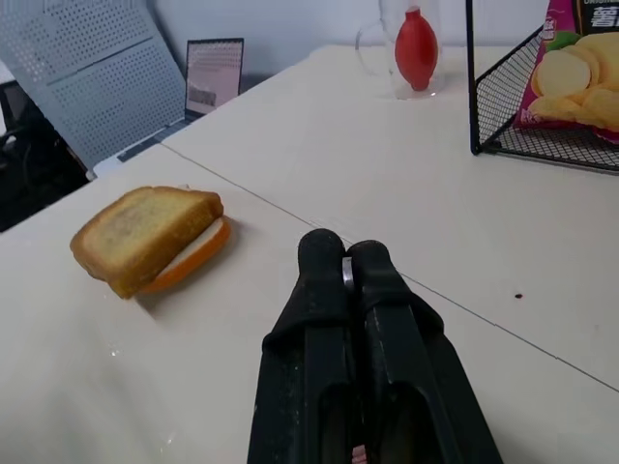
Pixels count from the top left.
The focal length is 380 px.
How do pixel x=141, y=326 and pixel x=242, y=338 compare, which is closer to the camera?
pixel x=242, y=338

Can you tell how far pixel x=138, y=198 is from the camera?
39.6 centimetres

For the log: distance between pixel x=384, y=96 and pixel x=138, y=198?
33.5 centimetres

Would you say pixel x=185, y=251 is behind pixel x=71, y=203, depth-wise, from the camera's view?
no

